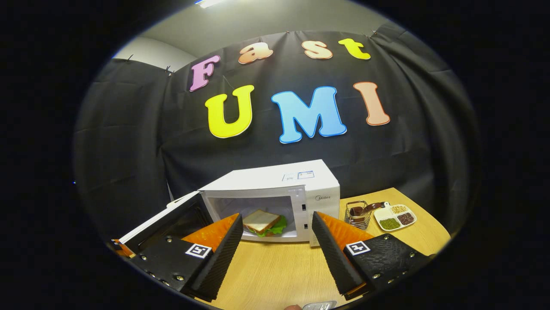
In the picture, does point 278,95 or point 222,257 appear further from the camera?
point 278,95

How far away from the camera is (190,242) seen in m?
0.067

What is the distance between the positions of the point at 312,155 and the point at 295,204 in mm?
391

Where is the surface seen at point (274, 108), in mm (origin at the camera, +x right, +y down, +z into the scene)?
(-10, -287, 665)

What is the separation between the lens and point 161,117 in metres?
0.817

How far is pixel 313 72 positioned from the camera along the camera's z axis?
0.613 m

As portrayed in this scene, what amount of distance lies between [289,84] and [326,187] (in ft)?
2.078

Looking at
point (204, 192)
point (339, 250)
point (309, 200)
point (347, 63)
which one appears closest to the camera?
point (339, 250)

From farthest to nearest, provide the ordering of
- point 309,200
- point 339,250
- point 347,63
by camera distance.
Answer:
point 347,63, point 309,200, point 339,250

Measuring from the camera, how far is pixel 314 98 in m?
0.626

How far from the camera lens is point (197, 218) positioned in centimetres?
28.8

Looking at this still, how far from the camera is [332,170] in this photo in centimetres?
63.7

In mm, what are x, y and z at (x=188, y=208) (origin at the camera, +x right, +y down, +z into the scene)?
(-218, 141, 272)

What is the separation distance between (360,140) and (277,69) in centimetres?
62.9

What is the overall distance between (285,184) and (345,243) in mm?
252

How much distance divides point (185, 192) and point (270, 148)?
0.730 metres

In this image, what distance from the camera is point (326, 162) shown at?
2.104 feet

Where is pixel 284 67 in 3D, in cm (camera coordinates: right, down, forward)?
(4.5, -58.5, 63.7)

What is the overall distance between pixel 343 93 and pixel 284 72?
348 mm

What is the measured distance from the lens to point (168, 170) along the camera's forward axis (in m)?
0.834

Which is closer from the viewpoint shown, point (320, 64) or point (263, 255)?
point (263, 255)

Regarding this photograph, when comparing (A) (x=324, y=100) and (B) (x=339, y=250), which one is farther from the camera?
(A) (x=324, y=100)

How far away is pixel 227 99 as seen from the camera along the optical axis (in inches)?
27.62
